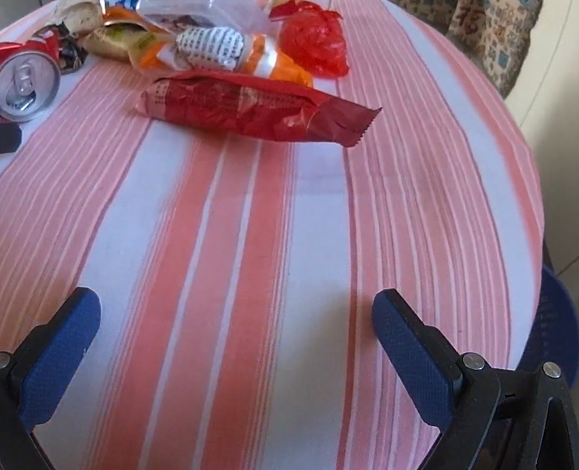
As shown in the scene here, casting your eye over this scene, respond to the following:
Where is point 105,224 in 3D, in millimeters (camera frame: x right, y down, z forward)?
(-80, -3, 126)

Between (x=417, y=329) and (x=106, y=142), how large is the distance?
0.173 meters

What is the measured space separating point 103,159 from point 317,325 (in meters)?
0.132

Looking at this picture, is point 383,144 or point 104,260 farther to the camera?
point 383,144

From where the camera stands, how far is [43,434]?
76 mm

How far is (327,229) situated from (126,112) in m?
0.138

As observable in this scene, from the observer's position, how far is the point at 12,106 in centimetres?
13.9

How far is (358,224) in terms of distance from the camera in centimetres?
14.3

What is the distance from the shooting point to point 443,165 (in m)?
0.169

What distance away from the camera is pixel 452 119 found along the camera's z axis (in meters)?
0.194

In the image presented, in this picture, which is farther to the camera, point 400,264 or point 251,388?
point 400,264

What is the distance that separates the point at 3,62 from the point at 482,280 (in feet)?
0.934

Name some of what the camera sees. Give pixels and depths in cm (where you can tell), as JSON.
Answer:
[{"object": "blue bin", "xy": [553, 340]}, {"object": "red plastic bag", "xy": [314, 42], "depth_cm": 19.5}, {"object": "long red wrapper", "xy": [253, 106], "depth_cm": 13.6}]

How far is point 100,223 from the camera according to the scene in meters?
0.126

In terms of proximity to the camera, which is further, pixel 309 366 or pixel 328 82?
pixel 328 82

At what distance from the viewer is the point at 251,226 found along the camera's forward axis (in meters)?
0.136

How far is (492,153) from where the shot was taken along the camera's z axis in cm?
18.1

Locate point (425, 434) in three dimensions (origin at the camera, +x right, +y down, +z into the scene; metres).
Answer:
(0.054, 0.075, 0.099)
